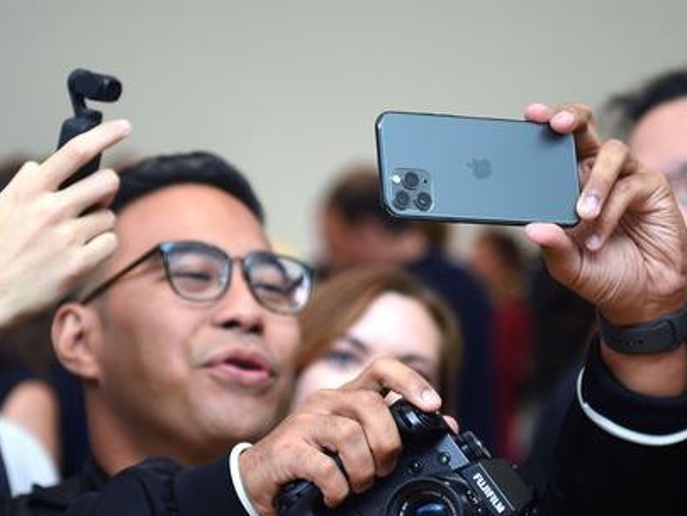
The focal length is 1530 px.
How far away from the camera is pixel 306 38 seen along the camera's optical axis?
501 cm

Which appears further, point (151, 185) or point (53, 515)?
point (151, 185)

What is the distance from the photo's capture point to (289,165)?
5.10 m

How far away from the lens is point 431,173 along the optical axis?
1.36 metres

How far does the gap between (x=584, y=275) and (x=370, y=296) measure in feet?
3.06

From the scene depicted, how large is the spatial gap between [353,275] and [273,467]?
1.06 metres

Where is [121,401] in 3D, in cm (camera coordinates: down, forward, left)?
(18, 187, 27)

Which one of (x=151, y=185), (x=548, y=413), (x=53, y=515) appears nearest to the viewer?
(x=53, y=515)

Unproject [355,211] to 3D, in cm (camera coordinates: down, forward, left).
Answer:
(-13, 415, -3)

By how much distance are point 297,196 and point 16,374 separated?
2489mm

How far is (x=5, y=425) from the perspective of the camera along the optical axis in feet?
7.94

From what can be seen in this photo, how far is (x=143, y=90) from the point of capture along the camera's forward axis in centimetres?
493

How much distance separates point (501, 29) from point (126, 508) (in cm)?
373

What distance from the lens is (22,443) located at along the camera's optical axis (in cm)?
238

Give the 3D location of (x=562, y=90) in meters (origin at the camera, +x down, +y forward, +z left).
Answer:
(-0.52, 4.80, -0.68)

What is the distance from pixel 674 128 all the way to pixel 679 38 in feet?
7.73

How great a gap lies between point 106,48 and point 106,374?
3.17 meters

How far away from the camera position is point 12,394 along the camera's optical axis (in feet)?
8.49

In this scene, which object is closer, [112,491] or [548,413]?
[112,491]

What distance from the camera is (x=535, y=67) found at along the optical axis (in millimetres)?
4891

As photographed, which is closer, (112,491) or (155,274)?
(112,491)

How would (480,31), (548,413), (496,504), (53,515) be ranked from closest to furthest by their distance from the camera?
1. (496,504)
2. (53,515)
3. (548,413)
4. (480,31)

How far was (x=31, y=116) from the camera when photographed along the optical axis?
4.99 meters
